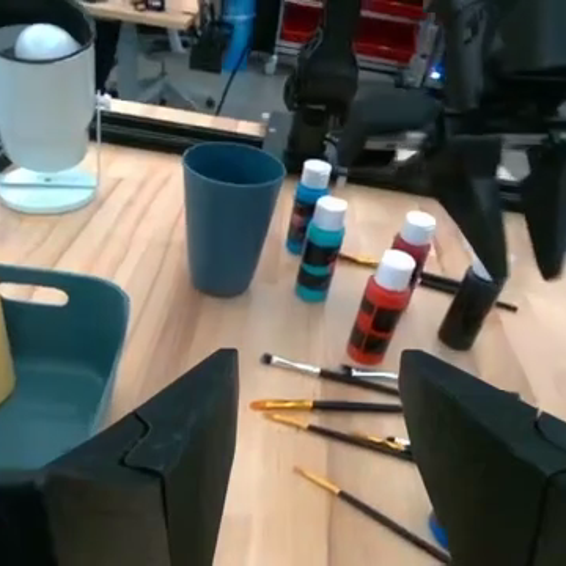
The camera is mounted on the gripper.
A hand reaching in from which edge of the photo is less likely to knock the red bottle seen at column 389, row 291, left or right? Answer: left
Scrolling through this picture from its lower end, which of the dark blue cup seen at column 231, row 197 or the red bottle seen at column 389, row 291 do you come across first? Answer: the red bottle
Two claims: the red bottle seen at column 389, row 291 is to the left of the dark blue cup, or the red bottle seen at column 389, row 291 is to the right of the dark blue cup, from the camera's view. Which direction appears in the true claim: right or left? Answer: right
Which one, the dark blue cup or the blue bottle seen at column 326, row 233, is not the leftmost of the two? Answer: the blue bottle
